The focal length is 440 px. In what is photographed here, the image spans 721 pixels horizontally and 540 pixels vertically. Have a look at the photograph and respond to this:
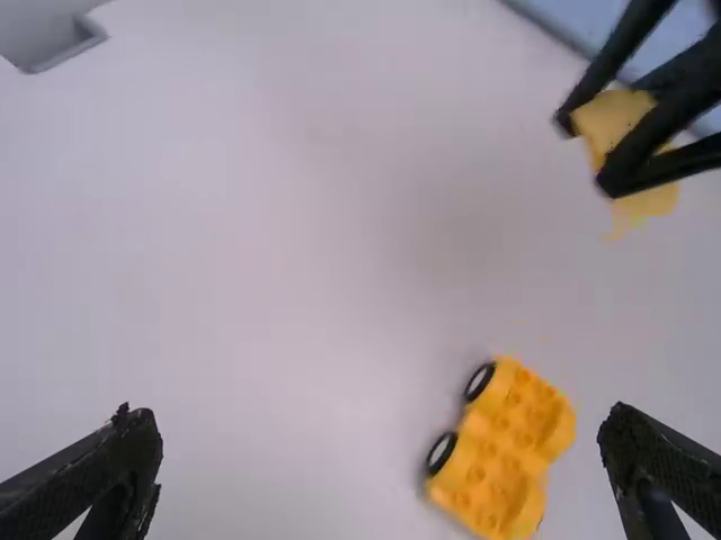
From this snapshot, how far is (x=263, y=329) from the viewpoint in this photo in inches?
10.34

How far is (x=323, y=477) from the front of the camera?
238mm

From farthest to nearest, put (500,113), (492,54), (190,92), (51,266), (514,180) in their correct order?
1. (492,54)
2. (500,113)
3. (514,180)
4. (190,92)
5. (51,266)

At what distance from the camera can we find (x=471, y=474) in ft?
0.753

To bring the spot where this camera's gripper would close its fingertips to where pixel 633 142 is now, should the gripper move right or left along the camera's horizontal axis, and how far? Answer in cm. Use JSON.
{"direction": "right", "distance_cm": 8.5}

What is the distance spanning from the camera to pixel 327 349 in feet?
0.872

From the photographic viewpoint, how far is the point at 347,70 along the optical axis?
0.360 m

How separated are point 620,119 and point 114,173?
0.938ft

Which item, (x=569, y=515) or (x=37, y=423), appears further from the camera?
(x=569, y=515)

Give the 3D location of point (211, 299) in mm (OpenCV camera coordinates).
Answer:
(-95, 15, 263)

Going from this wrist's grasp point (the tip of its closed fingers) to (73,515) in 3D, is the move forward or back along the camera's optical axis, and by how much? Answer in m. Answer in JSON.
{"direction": "back", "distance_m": 0.027}

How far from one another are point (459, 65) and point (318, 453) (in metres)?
0.338

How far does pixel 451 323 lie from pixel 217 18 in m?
0.306

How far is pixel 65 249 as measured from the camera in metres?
0.258

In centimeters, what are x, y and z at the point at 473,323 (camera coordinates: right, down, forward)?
(6.9, 3.3, 29.3)

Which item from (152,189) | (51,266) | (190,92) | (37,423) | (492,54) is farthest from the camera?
(492,54)

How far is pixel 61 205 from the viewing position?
10.54 inches

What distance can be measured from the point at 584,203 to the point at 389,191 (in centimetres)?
16.3

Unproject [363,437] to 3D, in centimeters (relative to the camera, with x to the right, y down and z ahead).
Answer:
(-0.4, 9.3, 25.0)

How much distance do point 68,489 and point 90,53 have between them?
1.161 feet

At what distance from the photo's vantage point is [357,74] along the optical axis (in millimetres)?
360

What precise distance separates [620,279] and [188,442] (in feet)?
1.033

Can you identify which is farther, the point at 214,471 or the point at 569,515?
the point at 569,515

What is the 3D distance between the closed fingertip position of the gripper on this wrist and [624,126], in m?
0.146

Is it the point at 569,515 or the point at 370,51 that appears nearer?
the point at 569,515

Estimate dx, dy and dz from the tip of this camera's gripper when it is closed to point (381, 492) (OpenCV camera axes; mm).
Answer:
(6, 85, 146)

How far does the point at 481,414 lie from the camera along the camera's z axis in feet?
0.811
